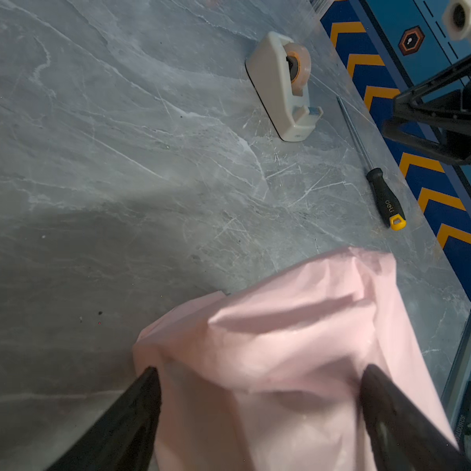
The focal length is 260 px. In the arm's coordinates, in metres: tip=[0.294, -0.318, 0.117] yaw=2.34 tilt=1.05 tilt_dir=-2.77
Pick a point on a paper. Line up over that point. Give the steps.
Paper: at (282, 326)
Where the gripper would land: (259, 383)
Error right in the picture ≈ -0.007 m (measured in the arm's xy plane; from this camera angle, the point appears right of the landing spot)
Error up in the picture ≈ 0.015 m
Picture right, in the arm's axes = (cos(yaw), sin(yaw)) = (cos(2.34), sin(2.34)) = (-0.696, 0.718)
Picture up, in the arm's axes = (-sin(yaw), cos(yaw)) = (-0.718, -0.696)
Move = error right · picture right + error up · picture up = -0.007 · (-0.696, 0.718) + 0.015 · (-0.718, -0.696) = (-0.006, -0.015) m
Goal = tip + move = (0.294, -0.318) + (-0.006, -0.015) = (0.288, -0.333) m
Distance to move = √((-0.006)² + (-0.015)²) = 0.016 m
Lined up before the move (within 0.02 m)? 0.016 < 0.02, so yes
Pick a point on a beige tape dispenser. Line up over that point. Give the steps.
Beige tape dispenser: at (282, 85)
Where the gripper would land: (259, 383)
Error right in the picture ≈ 0.082 m
Error up in the picture ≈ 0.291 m
Picture right, in the arm's axes = (cos(yaw), sin(yaw)) = (cos(2.34), sin(2.34)) = (-0.696, 0.718)
Picture up, in the arm's axes = (-sin(yaw), cos(yaw)) = (-0.718, -0.696)
Move = error right · picture right + error up · picture up = 0.082 · (-0.696, 0.718) + 0.291 · (-0.718, -0.696) = (-0.266, -0.144) m
Goal = tip + move = (0.294, -0.318) + (-0.266, -0.144) = (0.028, -0.462) m
Distance to move = √((-0.266)² + (-0.144)²) = 0.302 m
Lined up before the move (within 0.02 m)? 0.302 ≥ 0.02, so no
